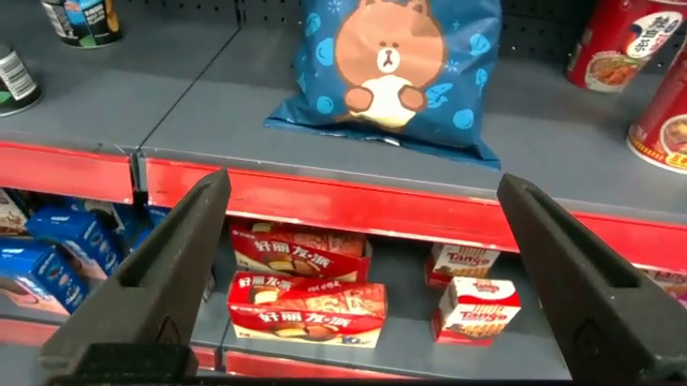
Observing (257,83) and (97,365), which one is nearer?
(97,365)

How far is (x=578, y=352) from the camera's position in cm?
8.2

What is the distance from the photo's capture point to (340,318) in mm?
539

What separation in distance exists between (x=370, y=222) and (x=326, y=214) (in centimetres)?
3.8

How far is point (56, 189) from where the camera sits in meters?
0.30

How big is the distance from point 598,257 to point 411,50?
0.23 m

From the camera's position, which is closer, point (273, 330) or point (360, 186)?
point (360, 186)

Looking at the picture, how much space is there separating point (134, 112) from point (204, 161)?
0.323ft

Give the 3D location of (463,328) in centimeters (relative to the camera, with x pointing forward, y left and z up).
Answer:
(57.4, -19.8, -22.4)

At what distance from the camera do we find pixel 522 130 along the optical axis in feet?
1.18

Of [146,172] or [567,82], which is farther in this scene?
[567,82]

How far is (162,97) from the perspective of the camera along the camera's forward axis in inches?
13.84

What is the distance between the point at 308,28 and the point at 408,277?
52.6 cm

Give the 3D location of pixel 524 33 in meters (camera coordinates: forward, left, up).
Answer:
(0.475, -0.246, 0.211)

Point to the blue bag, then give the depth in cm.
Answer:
[392,59], 28.1 cm

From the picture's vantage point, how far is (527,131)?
360 mm

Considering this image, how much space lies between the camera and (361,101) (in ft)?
0.96

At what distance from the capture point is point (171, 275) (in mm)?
79
